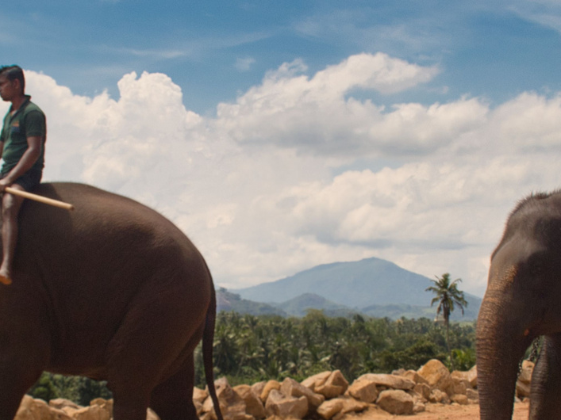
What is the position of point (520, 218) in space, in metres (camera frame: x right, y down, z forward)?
(2.24, 0.08, 8.87)

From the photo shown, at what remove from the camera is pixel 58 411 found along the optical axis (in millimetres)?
18458

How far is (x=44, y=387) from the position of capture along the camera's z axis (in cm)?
4753

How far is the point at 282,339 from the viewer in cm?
7634

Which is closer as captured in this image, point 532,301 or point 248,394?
point 532,301

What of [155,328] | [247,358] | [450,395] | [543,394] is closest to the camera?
[155,328]

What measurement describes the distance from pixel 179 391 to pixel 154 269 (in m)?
1.36

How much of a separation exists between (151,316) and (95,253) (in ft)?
2.24

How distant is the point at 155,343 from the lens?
754 cm

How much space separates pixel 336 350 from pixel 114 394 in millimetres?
67739

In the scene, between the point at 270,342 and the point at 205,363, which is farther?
the point at 270,342

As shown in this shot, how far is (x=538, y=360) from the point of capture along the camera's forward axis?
31.3 ft

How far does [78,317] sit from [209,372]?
163 centimetres

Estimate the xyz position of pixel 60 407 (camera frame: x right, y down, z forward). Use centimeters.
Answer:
(-486, 438, 2085)

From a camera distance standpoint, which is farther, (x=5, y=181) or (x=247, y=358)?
(x=247, y=358)

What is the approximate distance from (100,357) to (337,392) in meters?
15.2

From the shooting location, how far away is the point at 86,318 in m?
7.65

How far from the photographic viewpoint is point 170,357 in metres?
7.68

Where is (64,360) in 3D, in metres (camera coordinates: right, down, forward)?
(-1.76, 1.24, 7.71)

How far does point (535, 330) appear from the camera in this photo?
8.42 metres

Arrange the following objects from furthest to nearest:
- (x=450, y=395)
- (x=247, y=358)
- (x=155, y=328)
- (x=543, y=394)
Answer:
(x=247, y=358) → (x=450, y=395) → (x=543, y=394) → (x=155, y=328)

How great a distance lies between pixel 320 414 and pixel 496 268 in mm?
12838

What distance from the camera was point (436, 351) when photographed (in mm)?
55035
